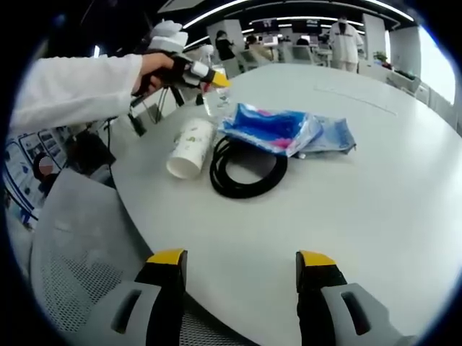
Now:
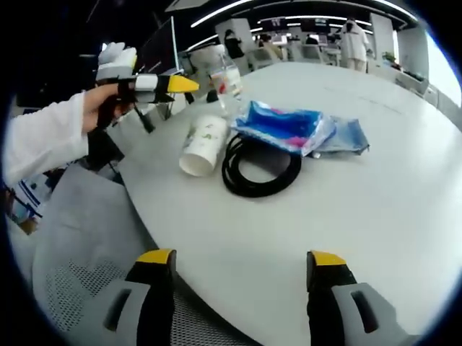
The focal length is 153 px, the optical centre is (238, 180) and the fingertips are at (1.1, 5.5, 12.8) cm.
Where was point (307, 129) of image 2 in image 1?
[293, 130]
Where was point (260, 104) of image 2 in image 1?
[246, 107]
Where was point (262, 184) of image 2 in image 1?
[249, 185]
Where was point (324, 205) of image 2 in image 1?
[311, 205]
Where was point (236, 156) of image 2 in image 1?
[223, 159]
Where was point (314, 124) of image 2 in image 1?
[299, 125]
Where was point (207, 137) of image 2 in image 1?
[191, 140]
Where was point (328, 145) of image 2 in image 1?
[314, 146]
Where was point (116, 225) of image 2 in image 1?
[109, 229]
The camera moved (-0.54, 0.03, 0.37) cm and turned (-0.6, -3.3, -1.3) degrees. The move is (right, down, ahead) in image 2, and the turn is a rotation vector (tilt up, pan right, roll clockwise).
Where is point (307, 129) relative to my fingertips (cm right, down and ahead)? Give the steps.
Same point in image 1: (293, 130)
Lens distortion: too large to triangulate
Depth by eye ≈ 17.2 cm
Right of the camera ≈ 8.8 cm
Down from the camera ≈ -6.4 cm
Offset = (right, down, depth) − fingertips = (8.8, -6.4, 17.2) − (1.1, 5.5, 12.8) = (7.7, -11.9, 4.4) cm
Would the fingertips close on that exact spot? no
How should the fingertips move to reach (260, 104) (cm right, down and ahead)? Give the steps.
Same point in image 1: (246, 107)
Lens distortion: small
Without the rotation = (246, 107) rotated by (0.6, 3.3, 1.3) degrees = (257, 105)
Shift in x = 257 − 260 = -3 px, too small to triangulate
Depth by eye ≈ 23.3 cm
Right of the camera ≈ 3.7 cm
Down from the camera ≈ -12.7 cm
Offset = (right, down, depth) − fingertips = (3.7, -12.7, 23.3) − (1.1, 5.5, 12.8) = (2.6, -18.2, 10.5) cm
Would the fingertips close on that exact spot? no
